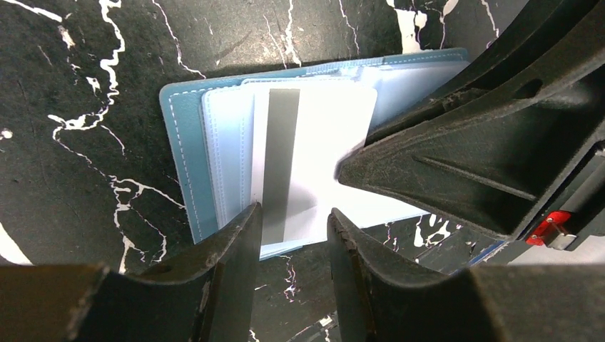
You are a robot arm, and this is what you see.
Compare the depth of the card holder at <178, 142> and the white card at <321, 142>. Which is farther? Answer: white card
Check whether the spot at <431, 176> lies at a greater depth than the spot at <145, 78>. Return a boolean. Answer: true
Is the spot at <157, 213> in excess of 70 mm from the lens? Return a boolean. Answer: true
